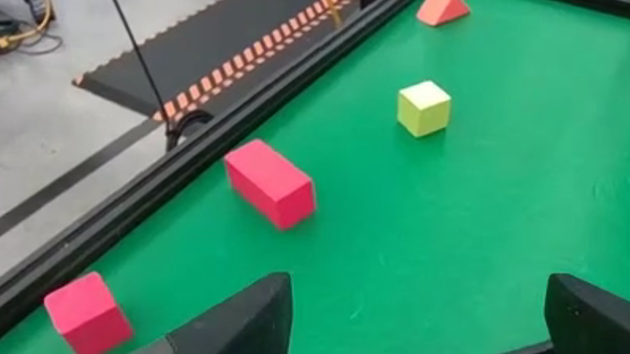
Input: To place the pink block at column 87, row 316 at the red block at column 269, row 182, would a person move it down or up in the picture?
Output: Up.
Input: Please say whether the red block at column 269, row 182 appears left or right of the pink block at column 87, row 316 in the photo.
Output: Right.
